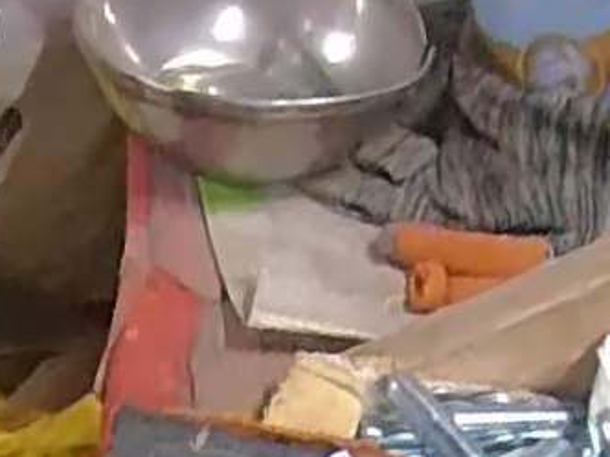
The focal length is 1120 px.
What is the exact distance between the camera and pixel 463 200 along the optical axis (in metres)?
0.49

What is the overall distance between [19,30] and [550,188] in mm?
615

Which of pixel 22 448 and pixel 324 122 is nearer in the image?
pixel 324 122

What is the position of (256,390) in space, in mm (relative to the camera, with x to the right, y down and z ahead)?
(-18, 59, 408)

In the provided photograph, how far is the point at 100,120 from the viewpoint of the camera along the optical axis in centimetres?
101.2

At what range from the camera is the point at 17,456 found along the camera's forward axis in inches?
27.06

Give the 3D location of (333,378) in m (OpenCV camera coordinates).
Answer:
(0.010, 0.052, 0.389)

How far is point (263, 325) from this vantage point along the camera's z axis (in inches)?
16.32

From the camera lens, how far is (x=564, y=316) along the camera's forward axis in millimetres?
379

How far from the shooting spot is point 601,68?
50.6 centimetres

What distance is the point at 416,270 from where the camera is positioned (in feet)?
1.53

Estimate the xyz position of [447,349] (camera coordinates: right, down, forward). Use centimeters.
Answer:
(4.8, 4.1, 38.5)

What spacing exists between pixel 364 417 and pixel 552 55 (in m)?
0.21

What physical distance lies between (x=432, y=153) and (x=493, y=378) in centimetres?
15.9

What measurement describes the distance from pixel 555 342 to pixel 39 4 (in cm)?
69.6

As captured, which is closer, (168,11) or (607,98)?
(607,98)

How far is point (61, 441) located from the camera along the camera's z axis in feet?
2.21

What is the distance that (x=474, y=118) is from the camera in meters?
0.54

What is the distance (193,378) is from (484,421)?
104 millimetres

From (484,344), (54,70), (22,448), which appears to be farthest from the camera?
(54,70)

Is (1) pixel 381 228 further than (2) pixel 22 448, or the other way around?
(2) pixel 22 448

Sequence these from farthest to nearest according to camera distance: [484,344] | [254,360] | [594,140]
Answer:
[594,140]
[254,360]
[484,344]

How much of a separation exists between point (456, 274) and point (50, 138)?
2.076ft
